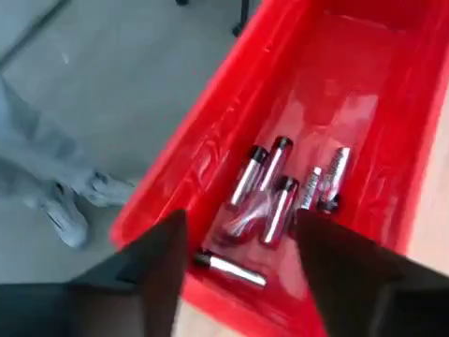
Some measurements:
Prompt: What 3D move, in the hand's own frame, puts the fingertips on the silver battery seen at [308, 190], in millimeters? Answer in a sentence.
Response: Go 51 mm to the right, 31 mm down and 95 mm forward.

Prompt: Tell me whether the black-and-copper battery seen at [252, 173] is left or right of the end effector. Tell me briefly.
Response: Pretty sure it's right.

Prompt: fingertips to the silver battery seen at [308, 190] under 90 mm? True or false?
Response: False.

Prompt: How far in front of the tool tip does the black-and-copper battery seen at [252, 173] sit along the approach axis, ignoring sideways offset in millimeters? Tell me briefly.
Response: 101 mm or so.

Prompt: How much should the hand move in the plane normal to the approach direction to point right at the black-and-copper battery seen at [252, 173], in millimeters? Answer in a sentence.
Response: Move the gripper 13 mm to the right and 21 mm down.

